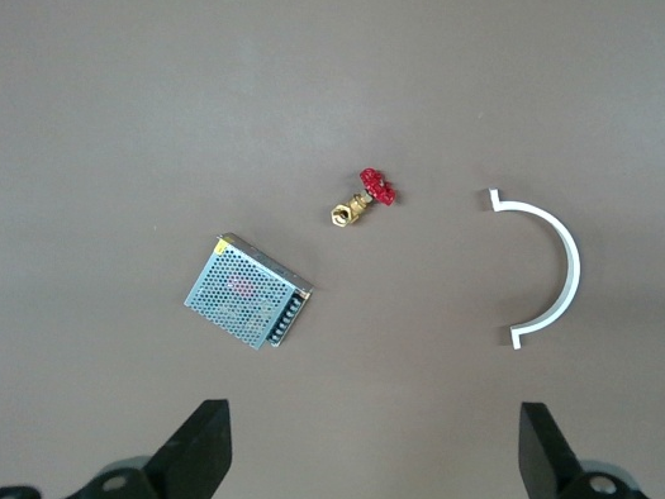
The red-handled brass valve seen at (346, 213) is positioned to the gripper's left.
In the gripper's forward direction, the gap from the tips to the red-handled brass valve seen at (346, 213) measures 44 cm.
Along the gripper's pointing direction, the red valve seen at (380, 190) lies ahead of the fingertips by 41 cm.
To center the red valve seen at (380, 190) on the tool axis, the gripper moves 2 cm left and 9 cm up.
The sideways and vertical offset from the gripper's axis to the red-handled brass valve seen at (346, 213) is 6 cm left and 6 cm up.
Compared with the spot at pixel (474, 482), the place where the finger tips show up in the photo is higher.
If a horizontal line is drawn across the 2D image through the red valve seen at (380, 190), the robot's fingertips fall below it.
